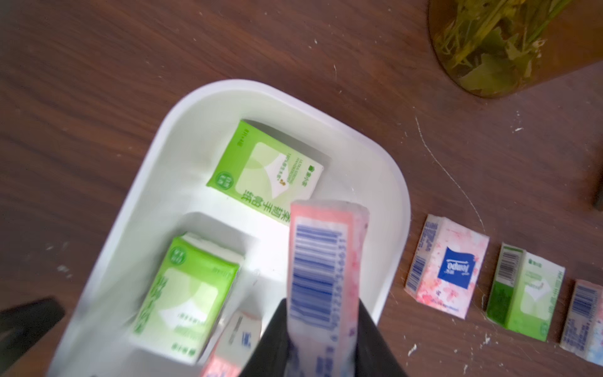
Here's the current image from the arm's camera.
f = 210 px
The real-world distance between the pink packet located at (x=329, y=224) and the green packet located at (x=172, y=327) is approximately 160 mm.
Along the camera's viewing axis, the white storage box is 156 mm out.
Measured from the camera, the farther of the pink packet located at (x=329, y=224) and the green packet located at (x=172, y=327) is the green packet.
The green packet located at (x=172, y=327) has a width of 52 mm.
